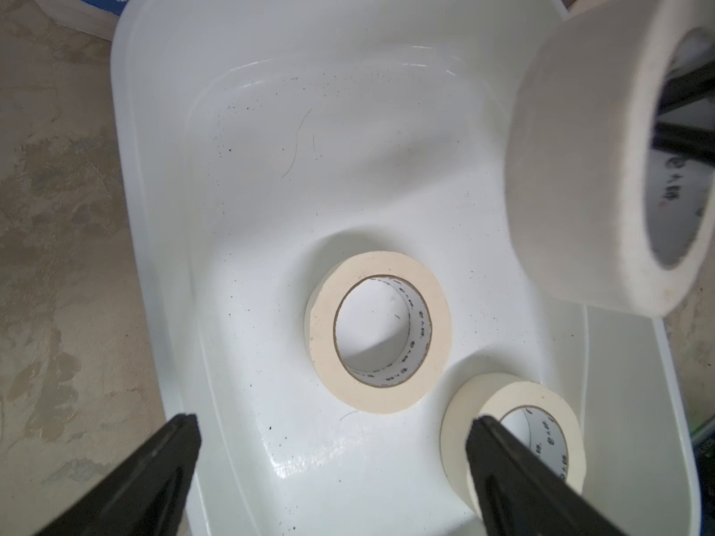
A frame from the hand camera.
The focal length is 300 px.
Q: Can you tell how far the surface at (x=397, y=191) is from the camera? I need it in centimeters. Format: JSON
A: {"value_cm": 27.6}
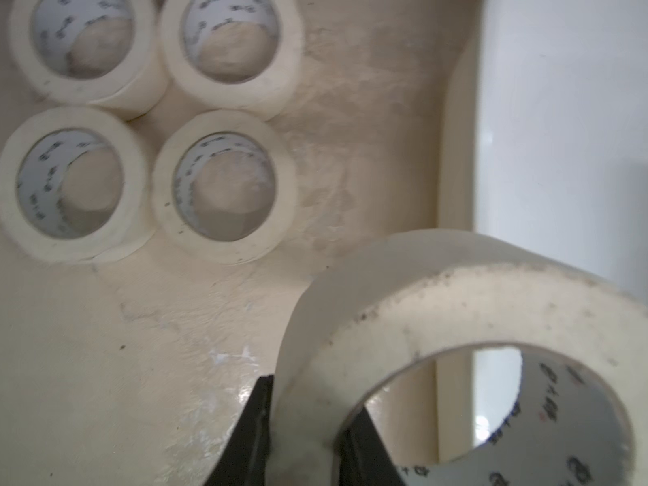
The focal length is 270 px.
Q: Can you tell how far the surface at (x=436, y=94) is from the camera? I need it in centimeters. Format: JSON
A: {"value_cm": 26.0}
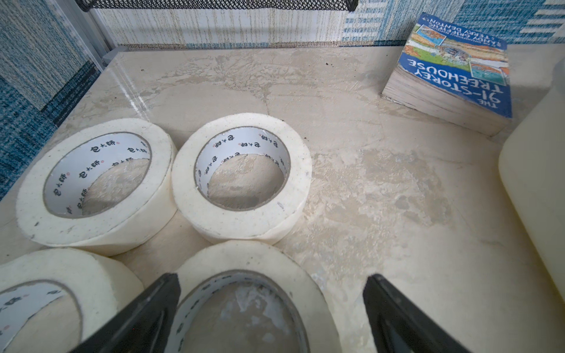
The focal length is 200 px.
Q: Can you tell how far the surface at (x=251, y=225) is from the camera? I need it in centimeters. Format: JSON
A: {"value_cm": 13.7}
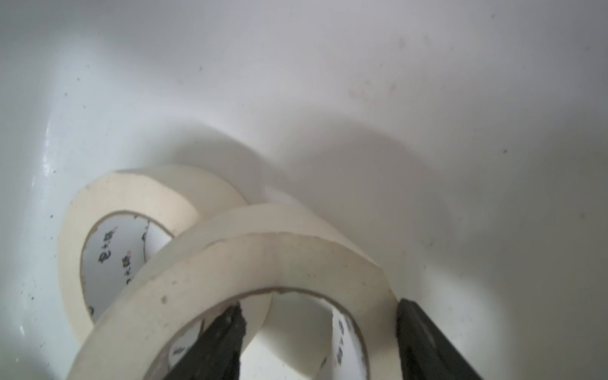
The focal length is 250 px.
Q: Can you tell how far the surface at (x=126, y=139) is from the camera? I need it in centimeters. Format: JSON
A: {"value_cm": 17.1}
